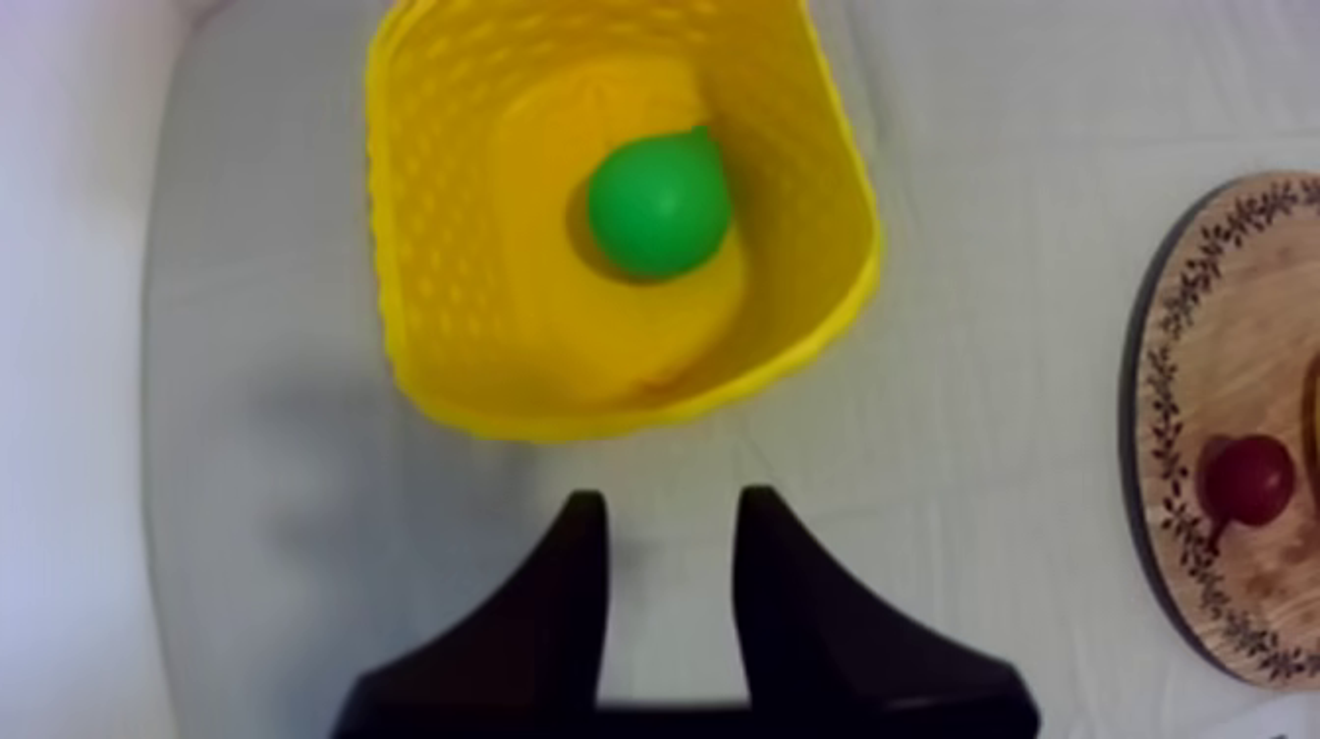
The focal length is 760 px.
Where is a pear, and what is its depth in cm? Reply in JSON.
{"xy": [659, 203], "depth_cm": 33.7}
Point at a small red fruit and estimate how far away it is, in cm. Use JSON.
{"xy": [1248, 480], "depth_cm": 30.7}
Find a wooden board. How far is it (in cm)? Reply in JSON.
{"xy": [1179, 374], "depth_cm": 34.6}
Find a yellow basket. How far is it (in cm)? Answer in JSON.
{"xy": [423, 295], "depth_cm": 30.2}
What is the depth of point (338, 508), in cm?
39.2
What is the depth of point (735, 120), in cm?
38.4
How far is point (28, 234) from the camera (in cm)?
32.9
